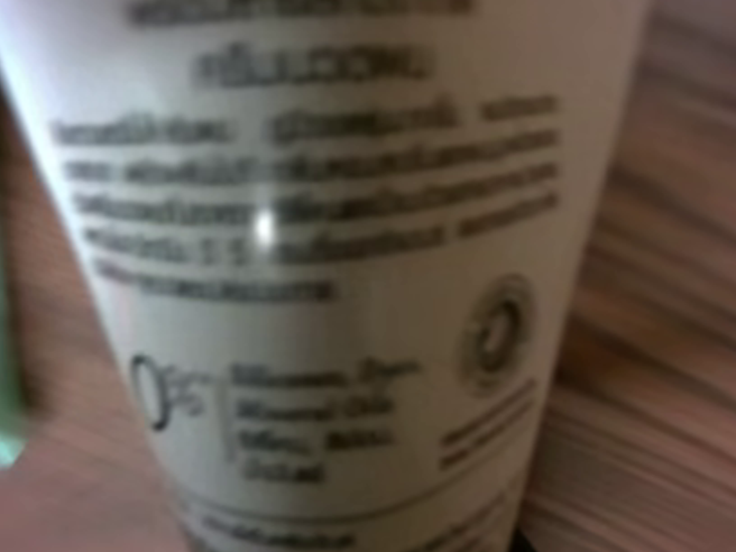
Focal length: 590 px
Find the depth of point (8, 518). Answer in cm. Somewhere near 14.2 cm.
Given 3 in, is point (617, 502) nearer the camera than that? Nope
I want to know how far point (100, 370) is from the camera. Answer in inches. The camera is 4.5 in from point (100, 370).
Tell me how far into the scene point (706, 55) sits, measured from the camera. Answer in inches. Its depth is about 2.8 in.
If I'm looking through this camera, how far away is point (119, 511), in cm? Maybe 13.3 cm.
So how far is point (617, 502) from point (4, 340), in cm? ~12.0 cm
